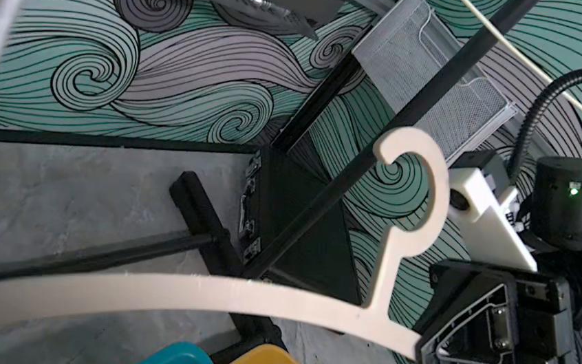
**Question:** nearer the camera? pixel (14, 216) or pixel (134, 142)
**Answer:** Pixel (14, 216).

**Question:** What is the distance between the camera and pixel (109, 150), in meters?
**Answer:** 0.72 m.

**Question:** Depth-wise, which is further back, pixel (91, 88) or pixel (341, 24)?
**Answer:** Pixel (341, 24).

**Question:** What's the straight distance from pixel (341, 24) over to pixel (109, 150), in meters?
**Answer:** 0.47 m.

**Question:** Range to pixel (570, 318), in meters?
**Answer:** 0.32 m.

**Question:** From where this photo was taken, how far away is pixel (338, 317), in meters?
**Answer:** 0.27 m.

